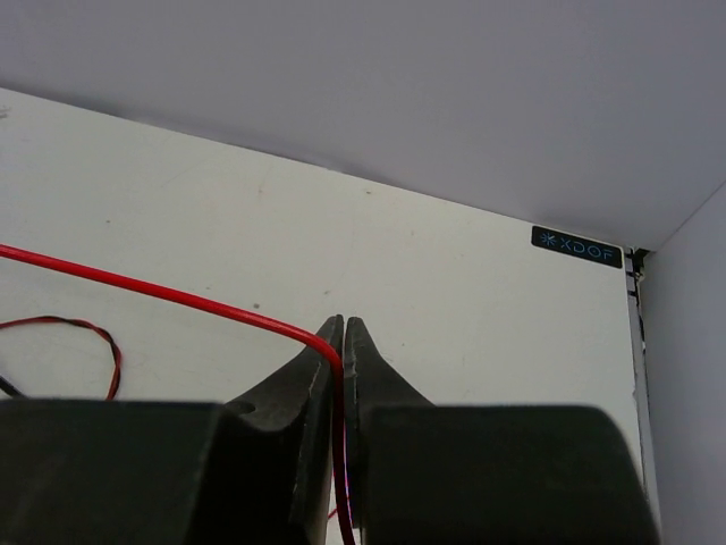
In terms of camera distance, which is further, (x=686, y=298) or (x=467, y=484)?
(x=686, y=298)

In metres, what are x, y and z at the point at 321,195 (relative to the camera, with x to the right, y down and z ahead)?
(-0.052, -0.103, 0.552)

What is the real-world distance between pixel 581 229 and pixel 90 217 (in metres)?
0.587

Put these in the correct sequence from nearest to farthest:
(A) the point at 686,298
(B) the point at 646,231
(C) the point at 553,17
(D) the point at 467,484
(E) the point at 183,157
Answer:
(D) the point at 467,484, (C) the point at 553,17, (A) the point at 686,298, (B) the point at 646,231, (E) the point at 183,157

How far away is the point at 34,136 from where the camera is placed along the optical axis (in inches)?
22.48

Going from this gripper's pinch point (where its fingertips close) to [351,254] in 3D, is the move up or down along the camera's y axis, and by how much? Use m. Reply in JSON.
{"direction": "up", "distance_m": 0.044}

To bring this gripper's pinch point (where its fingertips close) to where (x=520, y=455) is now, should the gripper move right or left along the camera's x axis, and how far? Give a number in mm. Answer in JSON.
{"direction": "right", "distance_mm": 18}

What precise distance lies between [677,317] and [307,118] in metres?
0.472

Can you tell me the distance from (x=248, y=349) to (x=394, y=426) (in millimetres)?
416

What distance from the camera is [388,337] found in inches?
17.68

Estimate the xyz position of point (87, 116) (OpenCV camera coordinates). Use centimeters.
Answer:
(-37.8, -22.3, 60.2)

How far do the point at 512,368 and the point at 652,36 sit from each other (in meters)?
0.317

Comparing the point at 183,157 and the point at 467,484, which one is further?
the point at 183,157

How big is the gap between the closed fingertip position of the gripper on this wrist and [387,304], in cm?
32.3

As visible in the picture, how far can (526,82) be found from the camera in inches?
16.92

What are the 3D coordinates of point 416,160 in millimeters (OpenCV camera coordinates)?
(65, -144, 539)

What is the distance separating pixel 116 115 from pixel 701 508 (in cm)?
80.2

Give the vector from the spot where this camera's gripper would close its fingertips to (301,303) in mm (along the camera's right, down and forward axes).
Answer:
(-59, 9, 314)

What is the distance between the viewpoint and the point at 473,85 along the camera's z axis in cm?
44.7

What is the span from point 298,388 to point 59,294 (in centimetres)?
46.6

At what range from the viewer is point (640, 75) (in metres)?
0.397

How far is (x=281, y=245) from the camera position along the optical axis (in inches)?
19.83

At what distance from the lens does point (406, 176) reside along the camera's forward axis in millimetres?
562

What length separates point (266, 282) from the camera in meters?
0.474

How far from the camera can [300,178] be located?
1.856 feet

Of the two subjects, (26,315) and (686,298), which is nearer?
(26,315)

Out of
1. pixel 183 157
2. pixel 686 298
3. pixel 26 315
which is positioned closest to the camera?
pixel 26 315
